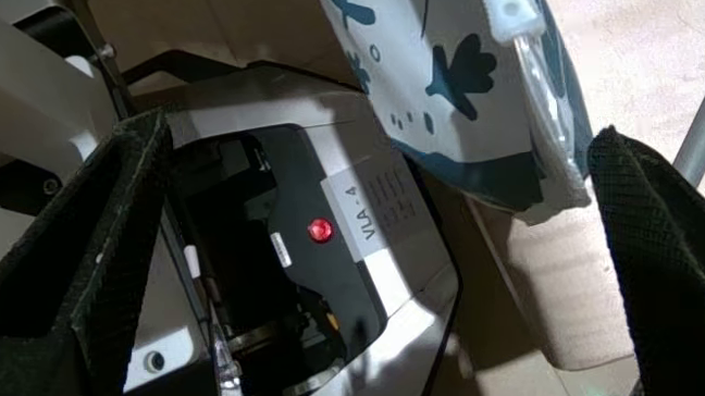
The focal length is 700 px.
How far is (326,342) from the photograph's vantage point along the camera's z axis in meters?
0.836

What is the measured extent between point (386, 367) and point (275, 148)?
0.277 m

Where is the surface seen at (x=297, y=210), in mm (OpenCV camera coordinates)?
(-64, 13, 808)

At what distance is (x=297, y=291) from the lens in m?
0.817

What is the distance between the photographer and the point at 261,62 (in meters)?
0.860

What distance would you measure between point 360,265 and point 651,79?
537 mm

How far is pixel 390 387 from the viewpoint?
2.508ft

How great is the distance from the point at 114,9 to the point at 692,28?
1.088m

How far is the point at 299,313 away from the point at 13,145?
1.766ft

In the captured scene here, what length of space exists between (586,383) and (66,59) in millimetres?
828

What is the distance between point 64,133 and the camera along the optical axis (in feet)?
1.137

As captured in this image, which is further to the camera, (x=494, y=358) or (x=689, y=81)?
(x=494, y=358)

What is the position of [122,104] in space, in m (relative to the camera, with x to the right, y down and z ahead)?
(-0.143, -0.058, 0.429)

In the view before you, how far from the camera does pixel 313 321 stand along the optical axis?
83.2cm

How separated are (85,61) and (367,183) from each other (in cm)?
42.5

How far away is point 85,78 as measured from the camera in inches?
15.50

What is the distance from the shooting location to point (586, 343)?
26.9 cm

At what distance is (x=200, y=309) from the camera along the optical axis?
1.321ft

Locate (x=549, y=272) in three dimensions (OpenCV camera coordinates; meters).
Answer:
(0.075, 0.028, 0.275)
